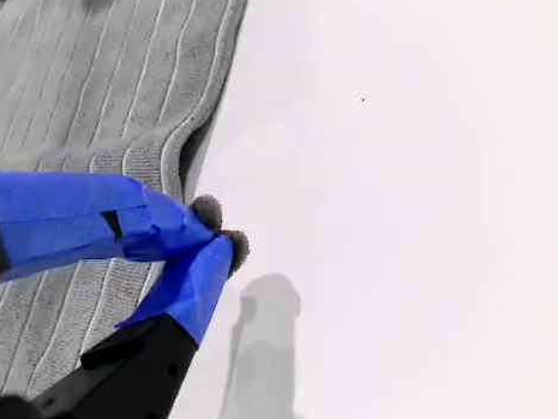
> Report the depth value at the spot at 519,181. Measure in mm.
124 mm
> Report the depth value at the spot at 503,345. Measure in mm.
117 mm
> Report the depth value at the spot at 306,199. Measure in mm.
159 mm
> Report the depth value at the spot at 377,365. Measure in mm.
133 mm
